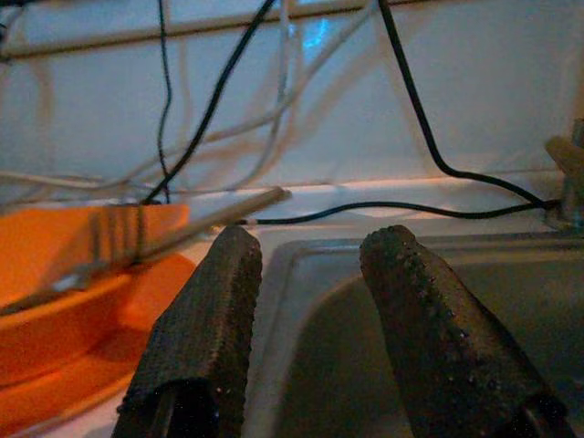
The photo places the back wall at (365, 91) at a depth of 33.9 centimeters.
Of point (31, 378) and point (92, 55), the one sitting further away is point (92, 55).
Depth-wise, of point (439, 203) and point (329, 311), the nearer is point (329, 311).
Relative to the camera, point (153, 340) sits at a depth of 6.4 centimeters.
The photo places point (529, 119) at a depth of 32.9 centimeters.
The depth at point (107, 81) is 36.8 centimeters.
